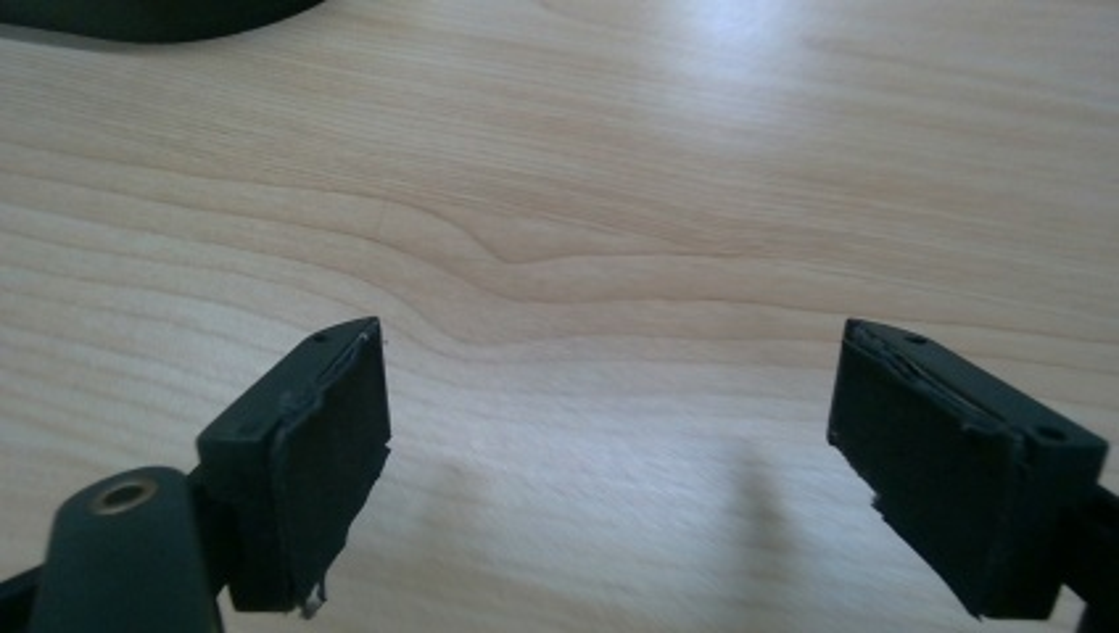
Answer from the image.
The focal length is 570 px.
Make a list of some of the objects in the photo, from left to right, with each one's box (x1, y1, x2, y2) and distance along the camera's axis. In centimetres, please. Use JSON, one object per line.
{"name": "black plastic object", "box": [32, 467, 222, 633], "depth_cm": 6.4}
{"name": "black plastic object", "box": [195, 319, 391, 612], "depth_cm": 8.2}
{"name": "black plastic object", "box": [829, 319, 1108, 620], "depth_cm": 7.9}

